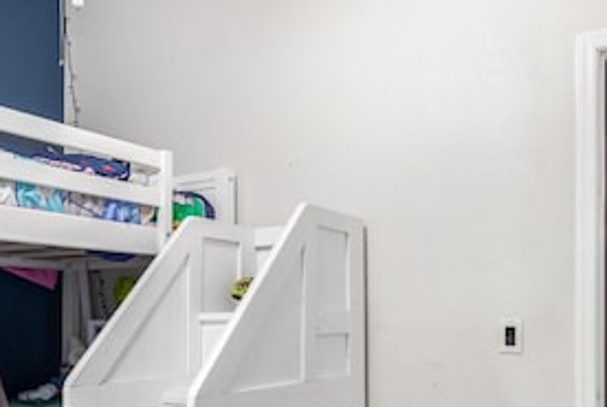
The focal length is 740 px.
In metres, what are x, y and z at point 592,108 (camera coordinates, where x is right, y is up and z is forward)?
(0.89, 0.28, 2.55)

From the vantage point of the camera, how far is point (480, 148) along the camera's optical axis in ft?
8.88

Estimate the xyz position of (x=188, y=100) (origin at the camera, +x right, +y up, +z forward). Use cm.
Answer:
(-54, 47, 342)

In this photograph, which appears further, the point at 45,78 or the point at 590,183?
the point at 45,78

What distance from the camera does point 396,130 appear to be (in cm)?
287

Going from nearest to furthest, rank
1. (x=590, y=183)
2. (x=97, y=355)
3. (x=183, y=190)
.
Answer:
1. (x=97, y=355)
2. (x=590, y=183)
3. (x=183, y=190)

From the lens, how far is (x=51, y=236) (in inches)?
86.2

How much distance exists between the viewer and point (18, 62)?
3514 mm

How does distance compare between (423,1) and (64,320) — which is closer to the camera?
(423,1)

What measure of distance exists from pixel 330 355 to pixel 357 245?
440 mm

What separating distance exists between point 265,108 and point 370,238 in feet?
2.46

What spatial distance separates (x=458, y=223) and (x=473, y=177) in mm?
165

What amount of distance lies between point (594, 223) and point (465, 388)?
678 mm

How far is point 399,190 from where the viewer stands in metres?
2.83

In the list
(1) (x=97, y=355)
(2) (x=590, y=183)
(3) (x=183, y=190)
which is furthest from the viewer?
(3) (x=183, y=190)

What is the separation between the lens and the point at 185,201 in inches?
120

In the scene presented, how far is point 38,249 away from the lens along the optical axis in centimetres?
271

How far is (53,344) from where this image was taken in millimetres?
3490

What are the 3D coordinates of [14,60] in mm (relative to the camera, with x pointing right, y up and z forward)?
(-1398, 689, 3489)

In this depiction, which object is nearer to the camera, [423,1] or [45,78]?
[423,1]

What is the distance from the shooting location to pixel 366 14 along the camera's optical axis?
118 inches

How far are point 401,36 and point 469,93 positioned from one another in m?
0.35

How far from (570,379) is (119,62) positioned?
248 centimetres
